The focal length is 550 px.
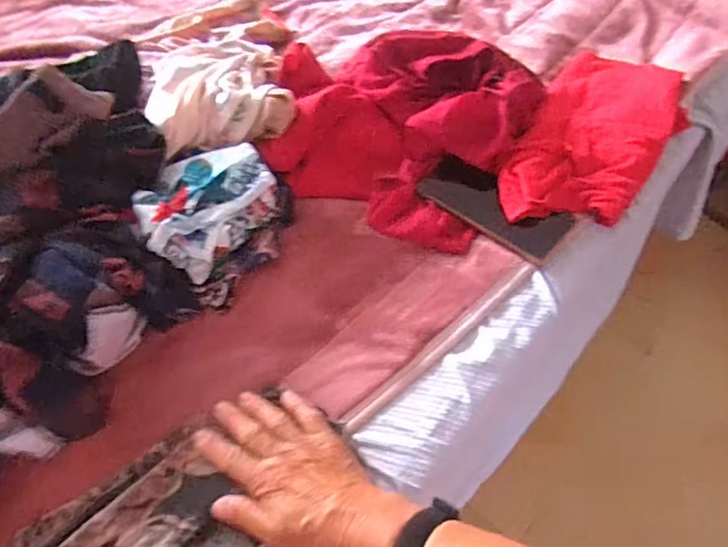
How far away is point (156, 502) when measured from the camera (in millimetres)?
447

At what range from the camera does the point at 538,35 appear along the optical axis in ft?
2.718

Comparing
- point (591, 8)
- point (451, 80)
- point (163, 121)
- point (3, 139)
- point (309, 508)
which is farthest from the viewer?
point (591, 8)

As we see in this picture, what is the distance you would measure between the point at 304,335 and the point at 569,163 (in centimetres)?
34.9

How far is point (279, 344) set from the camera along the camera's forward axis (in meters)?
0.549

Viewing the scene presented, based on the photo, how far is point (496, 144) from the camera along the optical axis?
2.105ft

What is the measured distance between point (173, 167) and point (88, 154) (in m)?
0.094

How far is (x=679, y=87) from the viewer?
2.402 feet

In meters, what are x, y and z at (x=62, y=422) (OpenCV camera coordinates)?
(-0.277, 0.136, 0.486)

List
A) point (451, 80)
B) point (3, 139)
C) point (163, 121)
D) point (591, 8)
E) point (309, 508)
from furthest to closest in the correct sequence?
1. point (591, 8)
2. point (451, 80)
3. point (163, 121)
4. point (3, 139)
5. point (309, 508)

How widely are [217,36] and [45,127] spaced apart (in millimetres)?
342

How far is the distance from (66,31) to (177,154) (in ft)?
1.618

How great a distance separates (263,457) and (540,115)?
504mm

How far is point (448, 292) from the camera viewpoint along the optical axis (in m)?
0.573

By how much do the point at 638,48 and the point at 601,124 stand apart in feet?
0.705

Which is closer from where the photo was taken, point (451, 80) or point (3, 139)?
point (3, 139)

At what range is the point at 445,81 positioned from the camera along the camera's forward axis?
0.698m

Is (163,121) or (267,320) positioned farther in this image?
(163,121)

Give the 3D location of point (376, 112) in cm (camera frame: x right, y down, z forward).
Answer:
(1.5, -19.7, 67.7)

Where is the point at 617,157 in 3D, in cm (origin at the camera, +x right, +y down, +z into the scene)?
(29.0, -13.3, 65.1)

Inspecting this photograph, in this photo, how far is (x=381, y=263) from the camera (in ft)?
1.966

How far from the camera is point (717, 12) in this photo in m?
0.844

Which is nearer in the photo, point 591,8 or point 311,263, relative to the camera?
point 311,263
